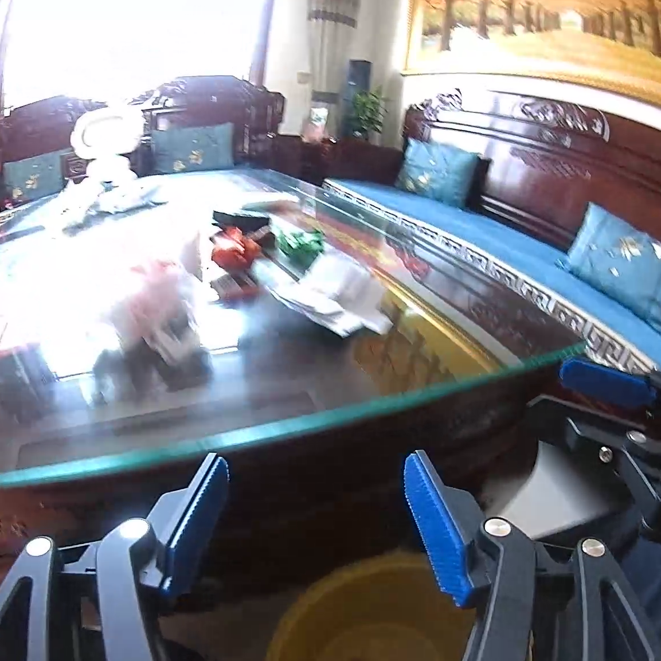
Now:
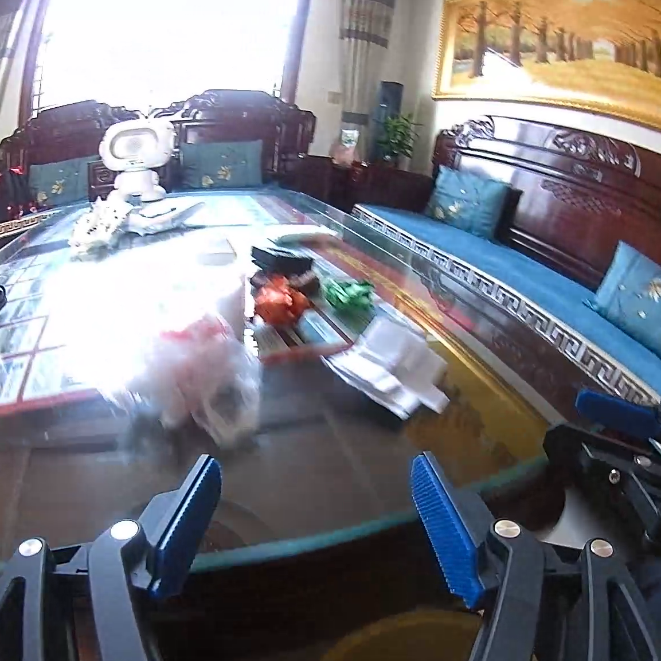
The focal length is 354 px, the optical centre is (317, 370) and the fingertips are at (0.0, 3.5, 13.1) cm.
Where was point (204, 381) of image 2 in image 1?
[156, 308]
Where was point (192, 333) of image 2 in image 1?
[145, 268]
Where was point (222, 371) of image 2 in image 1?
[171, 298]
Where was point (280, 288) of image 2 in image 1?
[232, 237]
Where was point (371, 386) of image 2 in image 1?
[313, 309]
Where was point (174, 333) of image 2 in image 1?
[129, 267]
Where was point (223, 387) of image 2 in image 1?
[172, 311]
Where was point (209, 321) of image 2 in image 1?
[161, 258]
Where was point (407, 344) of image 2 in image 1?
[350, 276]
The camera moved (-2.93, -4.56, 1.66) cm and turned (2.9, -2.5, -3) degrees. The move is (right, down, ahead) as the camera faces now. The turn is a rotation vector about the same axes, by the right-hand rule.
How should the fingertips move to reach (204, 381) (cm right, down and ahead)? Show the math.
In image 1: (156, 308)
Lens distortion: too large to triangulate
Depth ≈ 22.3 cm
Right of the camera ≈ -7.4 cm
Down from the camera ≈ 0.7 cm
From the fingertips = (right, down, depth) - fingertips = (-7.4, 0.7, 22.3) - (0.0, 3.5, 13.1) = (-7.4, -2.8, 9.2) cm
Would the fingertips close on that exact spot? no
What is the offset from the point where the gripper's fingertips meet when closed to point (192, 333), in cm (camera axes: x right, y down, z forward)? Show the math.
In image 1: (145, 268)
Lens distortion: too large to triangulate
Depth ≈ 22.3 cm
Right of the camera ≈ -8.3 cm
Down from the camera ≈ -2.5 cm
From the fingertips = (right, down, depth) - fingertips = (-8.3, -2.5, 22.3) - (0.0, 3.5, 13.1) = (-8.3, -6.0, 9.2) cm
Would the fingertips close on that exact spot? no
